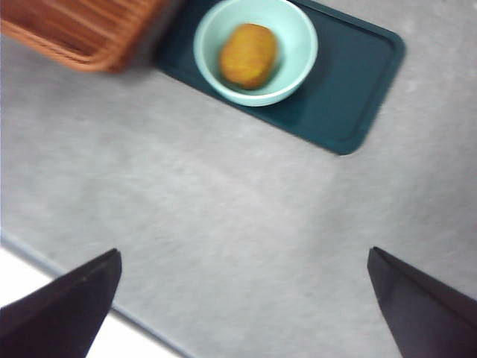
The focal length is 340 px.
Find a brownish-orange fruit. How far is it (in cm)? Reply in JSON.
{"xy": [248, 55], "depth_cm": 35.3}
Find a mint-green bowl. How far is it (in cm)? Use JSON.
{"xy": [299, 36], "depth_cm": 36.1}
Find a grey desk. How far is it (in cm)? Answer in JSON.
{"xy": [223, 209], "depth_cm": 36.3}
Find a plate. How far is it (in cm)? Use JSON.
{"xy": [350, 96], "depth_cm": 38.2}
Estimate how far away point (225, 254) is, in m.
0.350
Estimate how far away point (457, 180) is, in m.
0.355
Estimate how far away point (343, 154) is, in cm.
37.0
